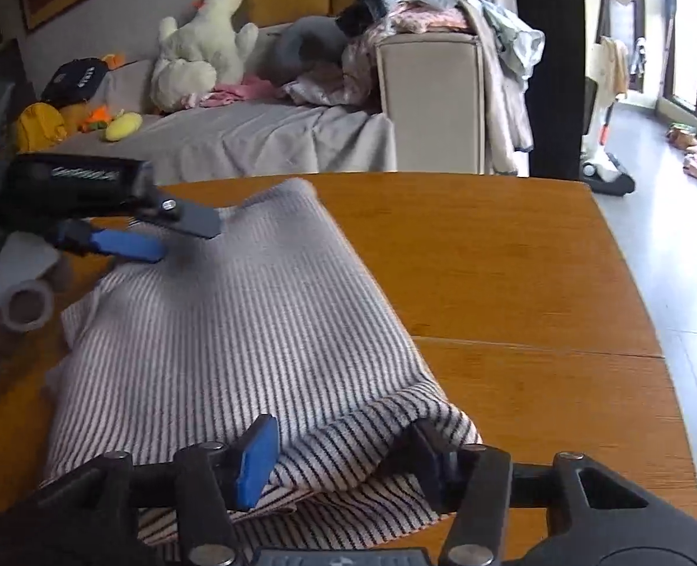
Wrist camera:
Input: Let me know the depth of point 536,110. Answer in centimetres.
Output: 132.9
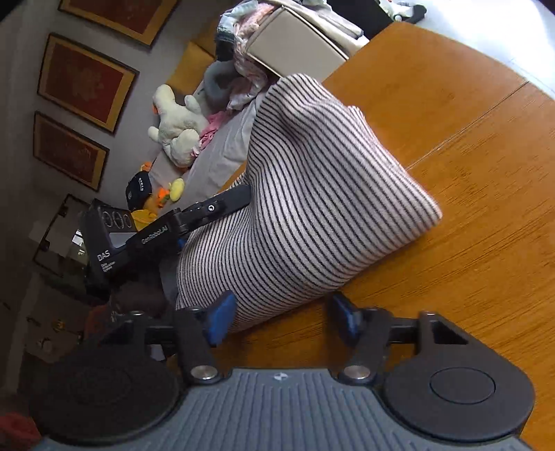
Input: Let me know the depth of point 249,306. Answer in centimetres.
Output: 17.4
